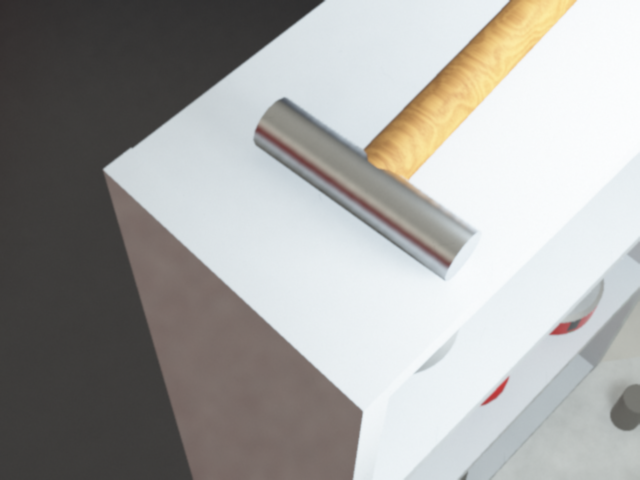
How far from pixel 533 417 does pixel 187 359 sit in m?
0.60

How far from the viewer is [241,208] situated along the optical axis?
495mm

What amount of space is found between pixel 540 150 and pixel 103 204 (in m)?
1.68

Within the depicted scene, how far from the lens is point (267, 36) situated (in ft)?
7.61

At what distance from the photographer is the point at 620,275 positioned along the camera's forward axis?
979 mm

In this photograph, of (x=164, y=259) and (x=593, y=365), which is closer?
(x=164, y=259)

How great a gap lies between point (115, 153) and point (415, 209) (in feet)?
5.80

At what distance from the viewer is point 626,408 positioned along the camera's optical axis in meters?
1.11

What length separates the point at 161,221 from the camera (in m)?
0.49

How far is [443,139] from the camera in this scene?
49.7cm

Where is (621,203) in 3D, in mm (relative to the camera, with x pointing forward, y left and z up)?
(758, -212, 26)

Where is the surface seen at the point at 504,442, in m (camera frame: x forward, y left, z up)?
(1.129, -0.193, -0.212)

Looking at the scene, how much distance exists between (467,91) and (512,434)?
702mm

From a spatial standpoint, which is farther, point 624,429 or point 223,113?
point 624,429

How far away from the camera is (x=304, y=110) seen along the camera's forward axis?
494 mm

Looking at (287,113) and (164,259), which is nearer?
(287,113)

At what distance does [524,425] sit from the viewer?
113.8 centimetres

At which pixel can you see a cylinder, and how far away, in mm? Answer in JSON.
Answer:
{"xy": [627, 409], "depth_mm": 1113}
